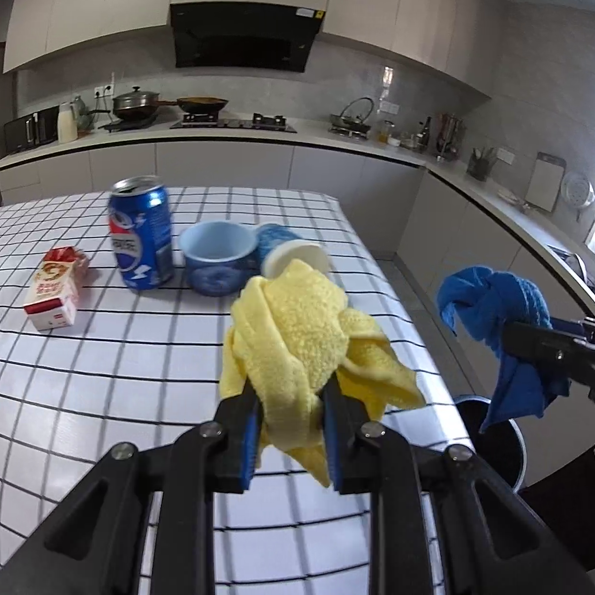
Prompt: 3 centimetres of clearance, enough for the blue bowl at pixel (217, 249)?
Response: nope

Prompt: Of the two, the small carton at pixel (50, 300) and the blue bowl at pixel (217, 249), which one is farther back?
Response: The blue bowl is farther.

